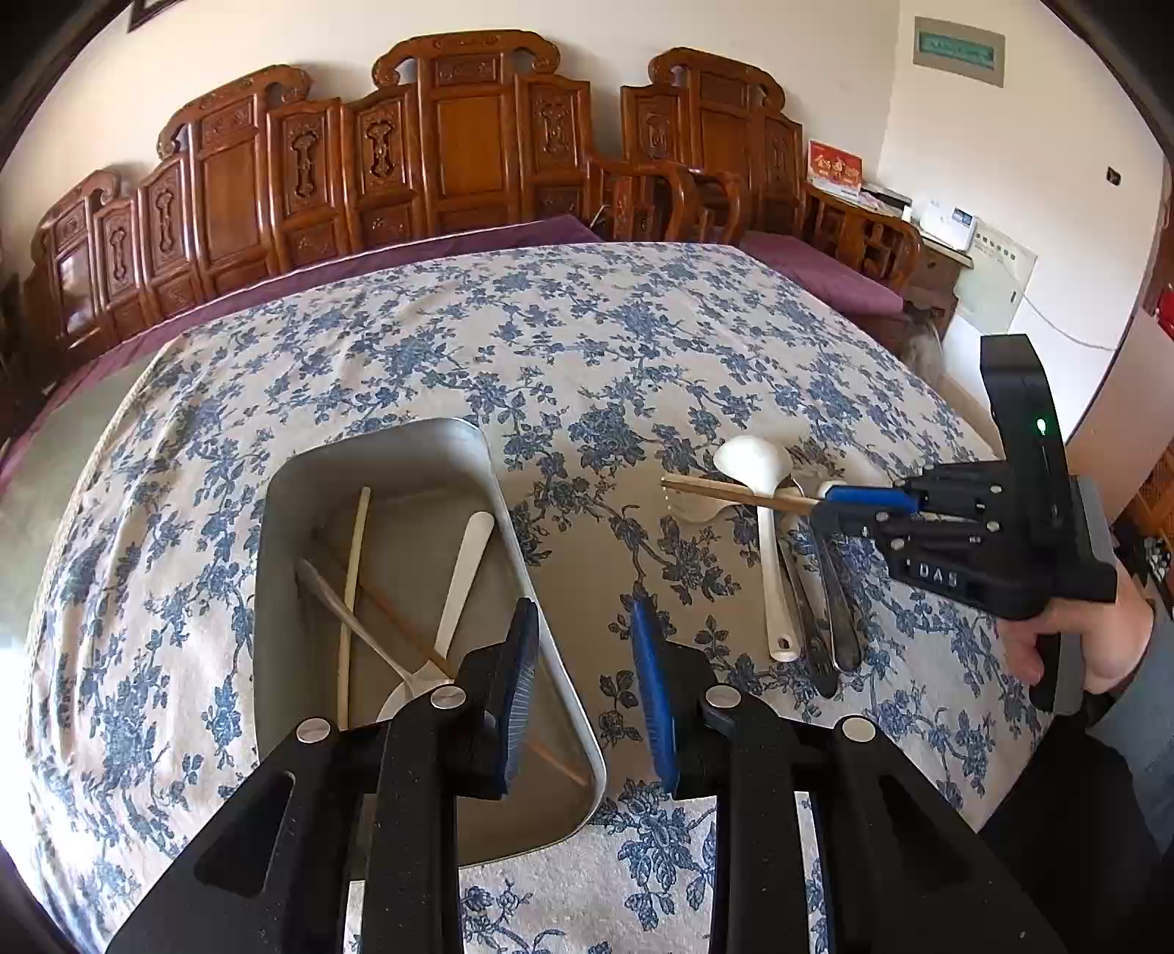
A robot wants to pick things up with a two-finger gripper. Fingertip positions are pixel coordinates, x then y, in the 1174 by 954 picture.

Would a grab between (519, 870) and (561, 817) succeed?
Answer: No

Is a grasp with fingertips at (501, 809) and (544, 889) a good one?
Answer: Yes

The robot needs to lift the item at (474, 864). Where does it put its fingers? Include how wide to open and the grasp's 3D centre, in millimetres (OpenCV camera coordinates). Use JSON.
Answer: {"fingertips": [[522, 814], [558, 873]], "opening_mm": 27, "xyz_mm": [-16, 122, 126]}

